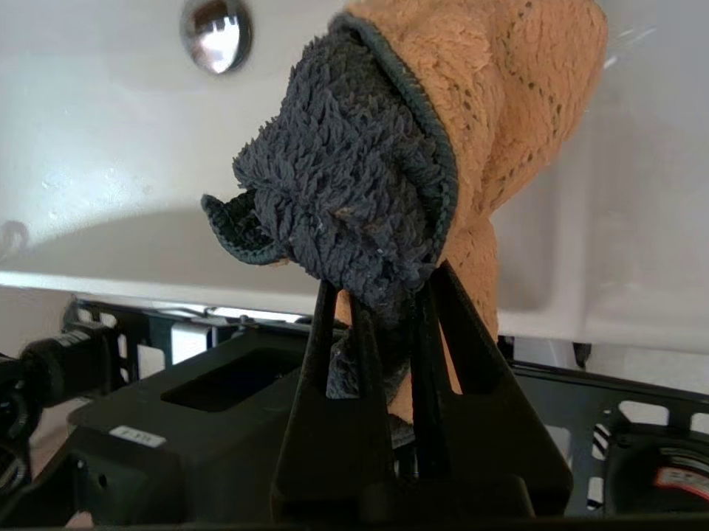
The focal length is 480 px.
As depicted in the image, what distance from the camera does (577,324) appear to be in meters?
0.27

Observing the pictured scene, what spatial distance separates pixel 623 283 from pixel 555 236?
3.16 inches

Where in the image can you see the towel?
[349,169]

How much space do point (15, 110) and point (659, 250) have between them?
61.0 centimetres

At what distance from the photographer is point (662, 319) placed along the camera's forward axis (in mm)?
292

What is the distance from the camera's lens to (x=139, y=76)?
0.49 metres

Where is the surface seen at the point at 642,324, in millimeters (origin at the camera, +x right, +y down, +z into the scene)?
(182, 37, 300)

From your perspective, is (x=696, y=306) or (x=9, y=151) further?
(x=9, y=151)

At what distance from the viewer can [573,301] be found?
26.1 centimetres

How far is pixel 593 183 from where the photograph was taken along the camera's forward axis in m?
0.23

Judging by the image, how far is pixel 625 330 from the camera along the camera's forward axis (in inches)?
12.03

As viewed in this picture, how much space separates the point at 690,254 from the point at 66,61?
1.930 feet

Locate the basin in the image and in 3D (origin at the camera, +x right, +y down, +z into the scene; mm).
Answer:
(60,133), at (-325, -146, 517)

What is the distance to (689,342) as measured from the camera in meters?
0.29

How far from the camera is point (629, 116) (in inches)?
10.23

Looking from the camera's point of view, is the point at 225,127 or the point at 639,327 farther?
the point at 225,127

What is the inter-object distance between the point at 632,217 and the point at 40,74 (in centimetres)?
57.5

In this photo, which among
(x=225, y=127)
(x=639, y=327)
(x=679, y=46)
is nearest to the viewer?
(x=679, y=46)

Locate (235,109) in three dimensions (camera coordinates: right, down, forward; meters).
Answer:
(-0.114, -0.148, 0.450)
